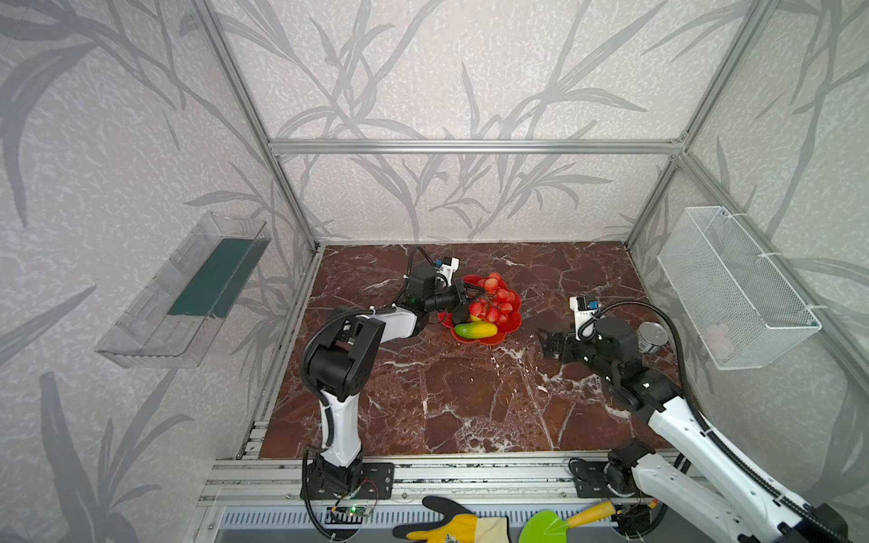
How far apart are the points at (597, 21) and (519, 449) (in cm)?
101.2
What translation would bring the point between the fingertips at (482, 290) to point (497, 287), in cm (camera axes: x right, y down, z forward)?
4.3, -0.9, -0.1
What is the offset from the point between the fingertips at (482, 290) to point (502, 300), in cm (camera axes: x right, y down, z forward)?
5.6, 2.9, -0.2
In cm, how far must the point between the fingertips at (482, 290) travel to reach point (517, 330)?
16.1
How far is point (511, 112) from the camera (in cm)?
92.0
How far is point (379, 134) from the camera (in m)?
0.954
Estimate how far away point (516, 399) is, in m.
0.878
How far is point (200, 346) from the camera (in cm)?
60.7
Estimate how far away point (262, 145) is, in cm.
93.1
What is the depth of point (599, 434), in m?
0.827
